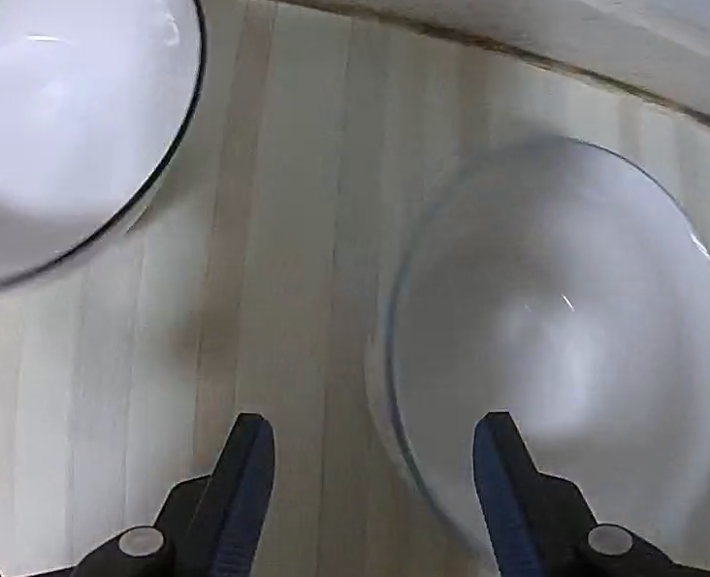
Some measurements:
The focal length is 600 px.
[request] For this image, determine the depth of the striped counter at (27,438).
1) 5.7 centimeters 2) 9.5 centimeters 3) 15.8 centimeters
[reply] 3
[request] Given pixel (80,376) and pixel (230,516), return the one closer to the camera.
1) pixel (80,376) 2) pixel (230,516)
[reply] 2
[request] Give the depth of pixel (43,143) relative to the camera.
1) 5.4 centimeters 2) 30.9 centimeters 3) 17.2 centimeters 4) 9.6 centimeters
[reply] 3
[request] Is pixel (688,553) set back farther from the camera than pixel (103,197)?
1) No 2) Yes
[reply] 2
